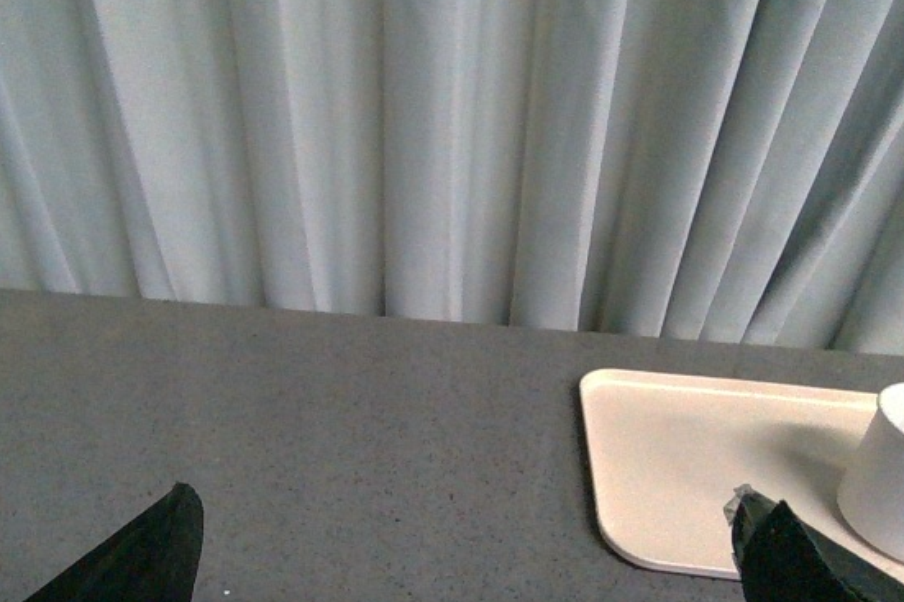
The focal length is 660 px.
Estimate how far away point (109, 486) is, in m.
0.450
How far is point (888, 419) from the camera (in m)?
0.383
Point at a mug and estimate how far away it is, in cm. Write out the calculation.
Pixel: (891, 468)
Opposite edges: (882, 391), (882, 553)
Apparent size = 553 - 391 = 162 px
True size ≈ 9.9 cm
Distance = focal length * true size / apparent size = 660 * 9.9 / 162 = 40.3 cm
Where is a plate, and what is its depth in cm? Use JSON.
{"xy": [699, 461], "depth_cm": 48.5}
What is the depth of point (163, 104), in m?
0.590
